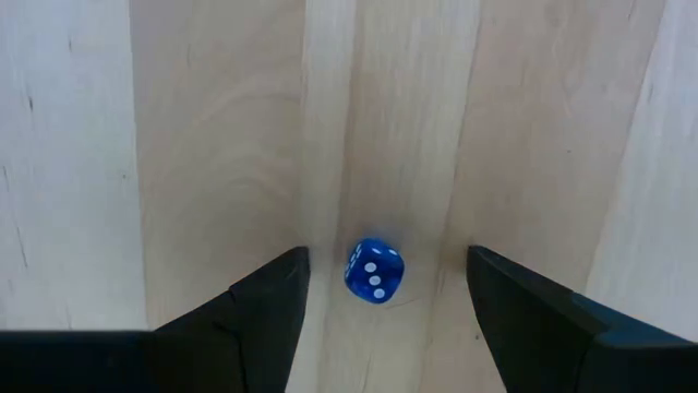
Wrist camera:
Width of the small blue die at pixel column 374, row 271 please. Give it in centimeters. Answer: 1.7 centimeters.
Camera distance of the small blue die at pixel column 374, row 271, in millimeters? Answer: 102 millimeters.
